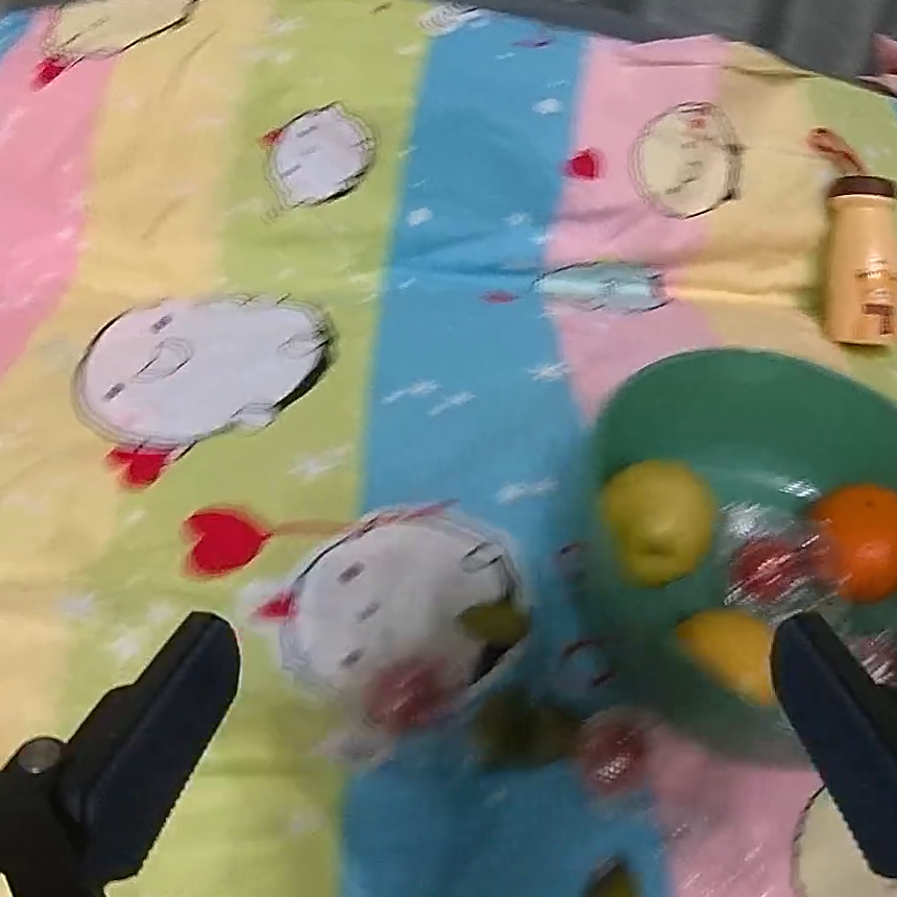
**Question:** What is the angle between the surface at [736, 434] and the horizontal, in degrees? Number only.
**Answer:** 70

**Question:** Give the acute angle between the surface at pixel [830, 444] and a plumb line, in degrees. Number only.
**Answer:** 15

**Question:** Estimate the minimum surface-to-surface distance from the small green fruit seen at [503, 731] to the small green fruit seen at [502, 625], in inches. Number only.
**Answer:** 1.0

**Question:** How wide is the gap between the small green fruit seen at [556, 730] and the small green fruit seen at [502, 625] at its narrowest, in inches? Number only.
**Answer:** 1.4

